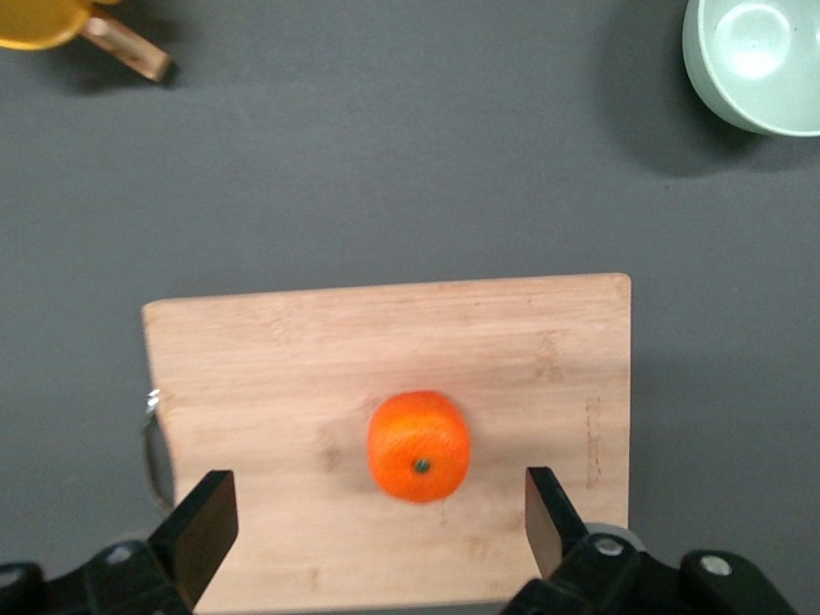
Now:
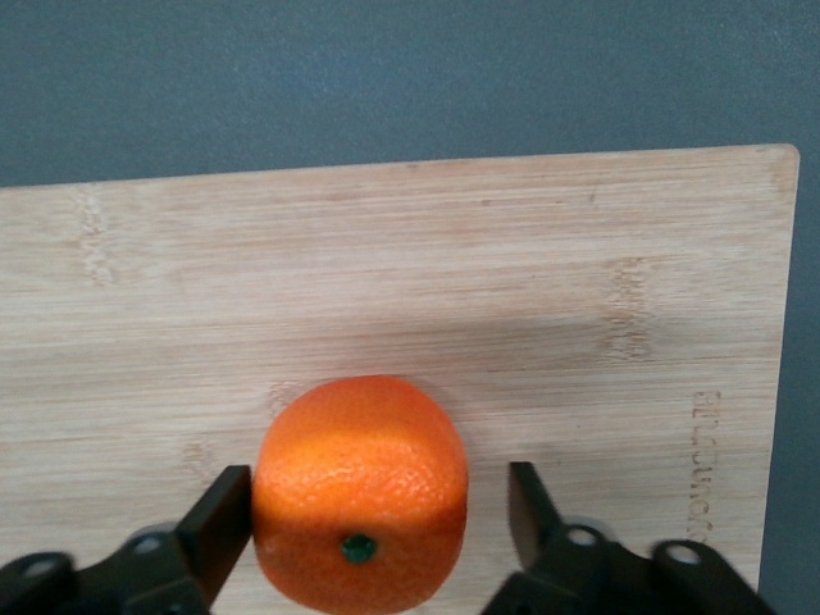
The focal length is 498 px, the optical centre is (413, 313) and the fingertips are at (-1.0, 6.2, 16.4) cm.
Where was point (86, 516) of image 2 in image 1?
[262, 469]
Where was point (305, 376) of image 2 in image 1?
[384, 391]
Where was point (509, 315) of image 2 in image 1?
[489, 359]
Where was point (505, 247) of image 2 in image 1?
[487, 325]
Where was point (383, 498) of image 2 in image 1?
[433, 443]
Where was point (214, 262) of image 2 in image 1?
[339, 333]
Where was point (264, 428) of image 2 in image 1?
[362, 418]
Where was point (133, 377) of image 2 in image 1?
[293, 392]
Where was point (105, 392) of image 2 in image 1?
[277, 401]
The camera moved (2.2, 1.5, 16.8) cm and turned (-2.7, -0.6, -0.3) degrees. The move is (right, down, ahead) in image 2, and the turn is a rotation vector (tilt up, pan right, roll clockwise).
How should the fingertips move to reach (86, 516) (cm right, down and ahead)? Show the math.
Match in image 1: (262, 469)
Lens distortion: small
Corrected for the turn = (262, 469) rotated by (2.7, 0.6, 0.3) degrees = (269, 442)
Parallax in x = 269 - 86 = 183 px
Pixels from centre = 269 - 413 = -144 px
Depth = (focal length · move right - pixels from centre · move ahead) / parallax = (498 · 2.2 - (-144) · 16.8) / 183 = (1095.6 - (-2419.2)) / 183 = 3514.8 / 183 = 19.2 cm
Right of the camera ≈ -12.8 cm
Down from the camera ≈ 8.0 cm
Offset = (right, down, depth) - fingertips = (-12.8, 8.0, 19.2) - (-1.0, 6.2, 16.4) = (-11.8, 1.8, 2.8) cm
Between the fingers? no
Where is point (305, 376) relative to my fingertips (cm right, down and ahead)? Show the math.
Match in image 1: (384, 391)
Lens distortion: small
Corrected for the turn = (384, 391) rotated by (2.7, 0.6, 0.3) degrees = (389, 367)
Parallax in x = 389 - 305 = 84 px
Pixels from centre = 389 - 413 = -24 px
Depth = (focal length · move right - pixels from centre · move ahead) / parallax = (498 · 2.2 - (-24) · 16.8) / 84 = (1095.6 - (-403.2)) / 84 = 1498.8 / 84 = 17.8 cm
Right of the camera = (x - centre x) · depth / focal length = (305 - 413) · 17.8 / 498 = -3.9 cm
Down from the camera = (y - centre y) · depth / focal length = (376 - 313) · 17.8 / 498 = 2.3 cm
Offset = (right, down, depth) - fingertips = (-3.9, 2.3, 17.8) - (-1.0, 6.2, 16.4) = (-2.9, -3.9, 1.4) cm
Between the fingers? no
